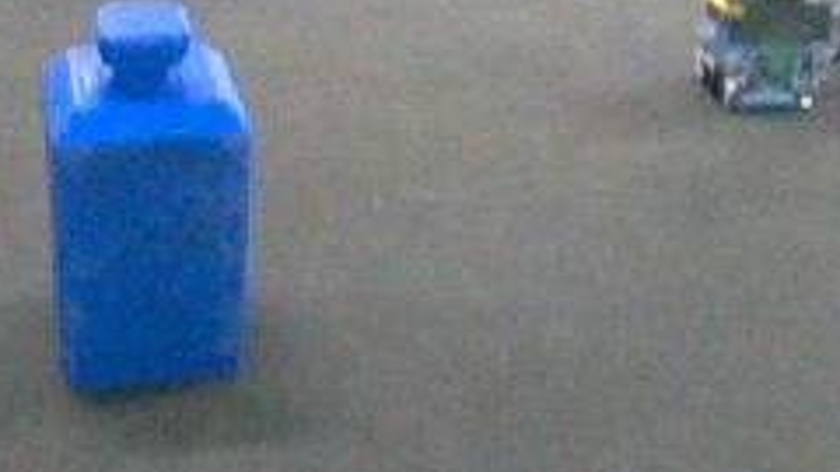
Is the blue moulded-plastic block at column 148, row 120 less than 6 cm wide? -> yes
Which way sideways should the blue moulded-plastic block at column 148, row 120 move so that it sits halfway across the photo horizontally? -> right
